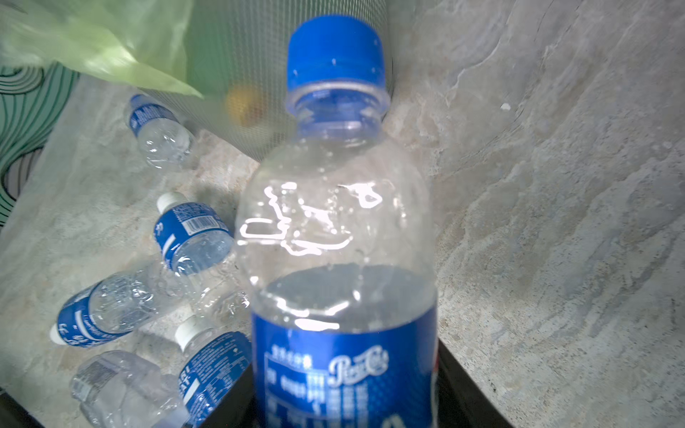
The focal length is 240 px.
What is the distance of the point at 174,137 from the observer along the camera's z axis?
0.30 metres

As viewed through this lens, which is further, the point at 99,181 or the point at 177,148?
the point at 99,181

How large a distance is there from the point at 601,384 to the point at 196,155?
1.588 feet

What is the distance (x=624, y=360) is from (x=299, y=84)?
10.67 inches

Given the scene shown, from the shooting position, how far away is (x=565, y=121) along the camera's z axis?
224mm

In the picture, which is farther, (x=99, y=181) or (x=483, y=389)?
(x=99, y=181)

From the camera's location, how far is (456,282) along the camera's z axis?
21.5 centimetres

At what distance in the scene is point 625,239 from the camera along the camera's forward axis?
190 millimetres

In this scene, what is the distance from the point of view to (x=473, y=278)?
213mm

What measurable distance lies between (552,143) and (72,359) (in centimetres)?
61.2

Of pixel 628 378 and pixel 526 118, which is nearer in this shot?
pixel 628 378

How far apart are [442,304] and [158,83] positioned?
0.25 meters

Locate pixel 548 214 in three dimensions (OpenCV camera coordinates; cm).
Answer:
(17.0, 0.3, 20.9)

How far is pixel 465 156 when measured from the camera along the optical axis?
0.24m

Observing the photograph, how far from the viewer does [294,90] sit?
0.237 ft

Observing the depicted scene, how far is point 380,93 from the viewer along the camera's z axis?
7.5cm

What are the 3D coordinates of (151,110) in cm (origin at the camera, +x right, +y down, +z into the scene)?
(-26.6, -12.4, 32.0)

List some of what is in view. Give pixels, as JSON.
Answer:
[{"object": "clear blue-capped Pepsi bottle", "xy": [339, 229]}]
